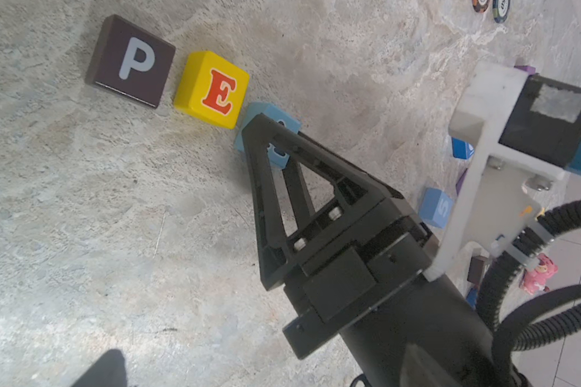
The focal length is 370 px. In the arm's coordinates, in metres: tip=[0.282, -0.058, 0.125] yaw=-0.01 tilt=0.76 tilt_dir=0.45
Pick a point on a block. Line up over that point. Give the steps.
Block: at (214, 84)
Where the gripper would land: (118, 231)
Gap right in the picture ≈ 0.043 m
Gap up in the picture ≈ 0.065 m
Picture right, in the arm's axes = (cos(yaw), sin(yaw)) = (cos(-0.01), sin(-0.01)) = (1.000, -0.010)
Picture up, in the arm's axes = (-sin(yaw), cos(yaw)) = (0.010, 1.000)
Move = gap right * picture right + gap up * picture up = 0.043 * (1.000, -0.010) + 0.065 * (0.010, 1.000) = (0.044, 0.065) m
Goal = tip + move = (0.282, -0.058) + (0.044, 0.065) = (0.326, 0.007) m
Distance to move = sqrt(0.044^2 + 0.065^2) = 0.078 m
Lined up to begin with (within 0.02 m)? 0.078 >= 0.02, so no
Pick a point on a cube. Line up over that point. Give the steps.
Cube: at (436, 204)
Where the gripper would land: (118, 231)
Gap right in the picture ≈ 0.288 m
Gap up in the picture ≈ -0.043 m (measured in the arm's xy plane; from this camera angle, the point appears above the landing spot)
Picture right, in the arm's axes = (cos(yaw), sin(yaw)) = (cos(-0.01), sin(-0.01)) = (1.000, -0.010)
Picture up, in the arm's axes = (-sin(yaw), cos(yaw)) = (0.010, 1.000)
Move = gap right * picture right + gap up * picture up = 0.288 * (1.000, -0.010) + (-0.043) * (0.010, 1.000) = (0.288, -0.046) m
Goal = tip + move = (0.282, -0.058) + (0.288, -0.046) = (0.570, -0.104) m
Distance to move = sqrt(0.288^2 + (-0.046)^2) = 0.292 m
Lined up to begin with (within 0.02 m)? 0.292 >= 0.02, so no
